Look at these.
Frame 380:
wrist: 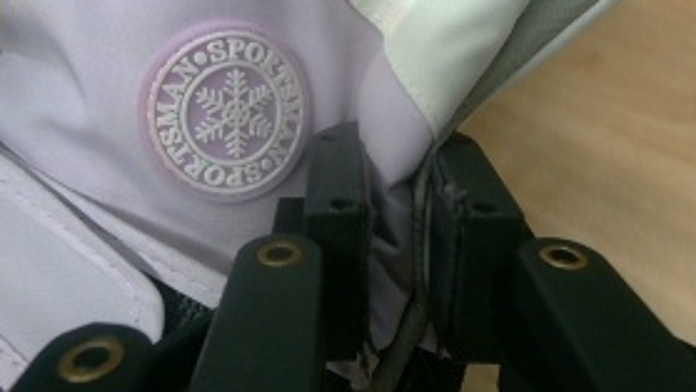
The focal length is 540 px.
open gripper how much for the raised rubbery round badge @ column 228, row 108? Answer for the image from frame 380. I'd put it at 3 centimetres.
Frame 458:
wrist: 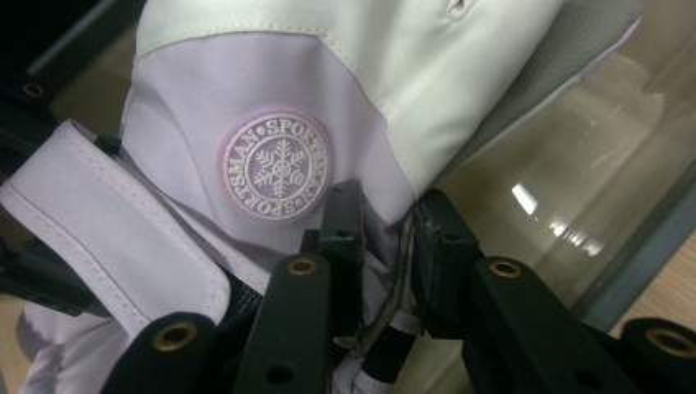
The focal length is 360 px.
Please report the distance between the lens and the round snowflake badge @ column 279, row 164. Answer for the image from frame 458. 9 centimetres or so.
